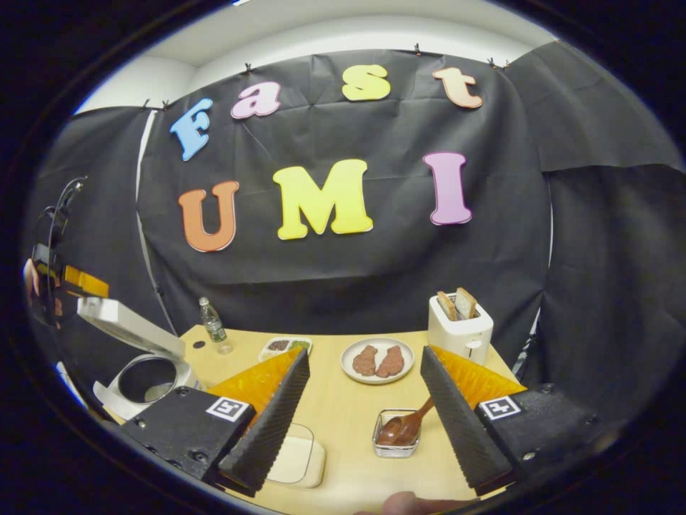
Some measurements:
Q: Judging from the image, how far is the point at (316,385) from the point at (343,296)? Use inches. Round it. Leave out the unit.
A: 16
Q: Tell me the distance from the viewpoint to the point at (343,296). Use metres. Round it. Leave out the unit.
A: 0.86
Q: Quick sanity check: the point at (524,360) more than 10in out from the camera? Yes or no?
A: Yes.
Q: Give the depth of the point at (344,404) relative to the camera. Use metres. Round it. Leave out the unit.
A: 0.42
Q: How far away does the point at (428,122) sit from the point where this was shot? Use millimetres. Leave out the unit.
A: 736
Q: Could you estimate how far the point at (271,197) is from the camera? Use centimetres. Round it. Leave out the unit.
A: 84
